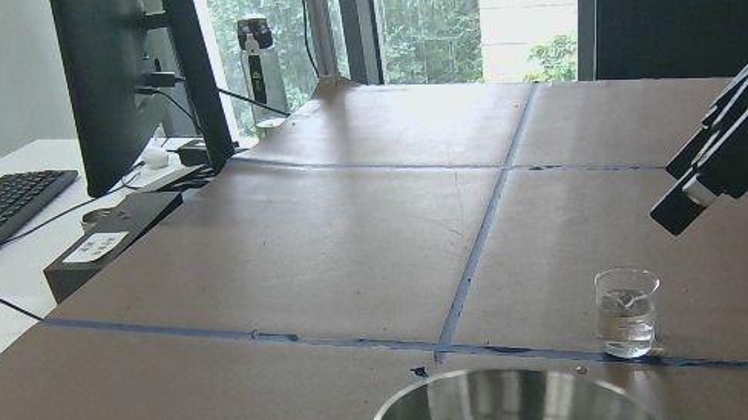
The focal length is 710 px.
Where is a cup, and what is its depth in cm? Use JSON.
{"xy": [624, 331], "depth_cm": 57.0}
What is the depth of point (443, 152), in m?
1.005
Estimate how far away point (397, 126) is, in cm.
111.4
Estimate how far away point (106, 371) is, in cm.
60.9
